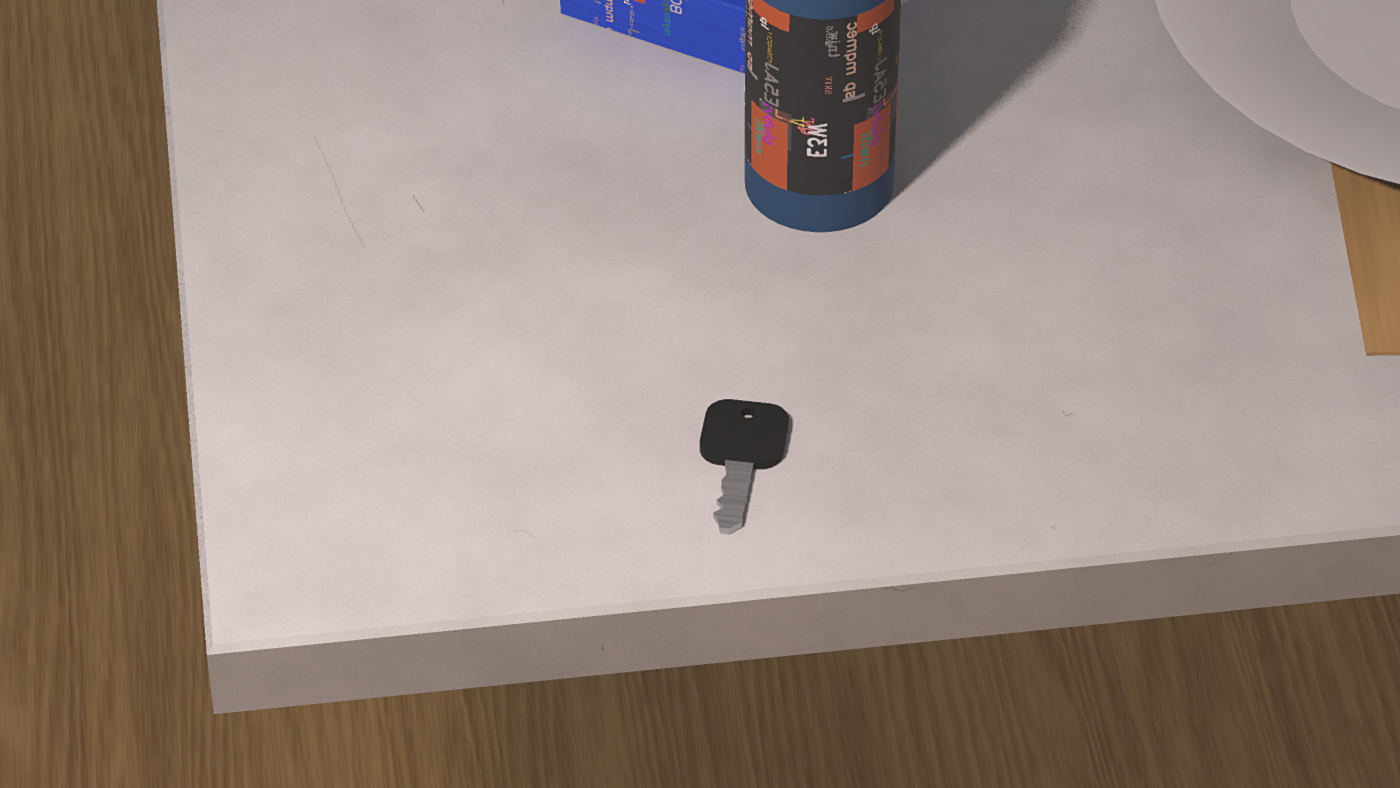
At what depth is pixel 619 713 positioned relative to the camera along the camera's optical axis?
7.726ft

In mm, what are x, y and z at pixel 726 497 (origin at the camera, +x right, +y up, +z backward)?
(8, -29, -1290)

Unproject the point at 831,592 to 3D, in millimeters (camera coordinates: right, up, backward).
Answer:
(37, -55, -1270)

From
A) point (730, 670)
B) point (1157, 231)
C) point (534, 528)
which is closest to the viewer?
point (534, 528)

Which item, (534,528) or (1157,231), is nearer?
(534,528)

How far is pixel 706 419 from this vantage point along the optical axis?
4.303 ft

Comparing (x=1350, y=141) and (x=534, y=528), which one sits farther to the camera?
(x=1350, y=141)

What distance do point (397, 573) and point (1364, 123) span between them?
33.8 centimetres

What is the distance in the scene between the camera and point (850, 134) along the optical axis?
134.7 centimetres

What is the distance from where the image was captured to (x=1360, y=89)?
1.411 metres

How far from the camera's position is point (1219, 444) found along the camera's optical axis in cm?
130.8

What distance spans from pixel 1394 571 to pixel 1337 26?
0.216 meters

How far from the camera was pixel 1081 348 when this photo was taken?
4.385 feet

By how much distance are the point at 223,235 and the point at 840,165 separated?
7.39 inches

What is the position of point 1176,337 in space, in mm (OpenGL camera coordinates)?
(140, 17, -1340)

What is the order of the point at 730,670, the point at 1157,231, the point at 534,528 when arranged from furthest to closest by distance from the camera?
the point at 730,670 > the point at 1157,231 > the point at 534,528

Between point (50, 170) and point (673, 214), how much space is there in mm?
1334

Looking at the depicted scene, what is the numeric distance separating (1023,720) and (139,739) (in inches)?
17.97

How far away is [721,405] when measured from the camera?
1.316 metres

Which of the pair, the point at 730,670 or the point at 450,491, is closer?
the point at 450,491

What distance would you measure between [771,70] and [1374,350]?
19.5 centimetres

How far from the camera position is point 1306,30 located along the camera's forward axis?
1.431 m

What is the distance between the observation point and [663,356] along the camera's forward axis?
1335mm
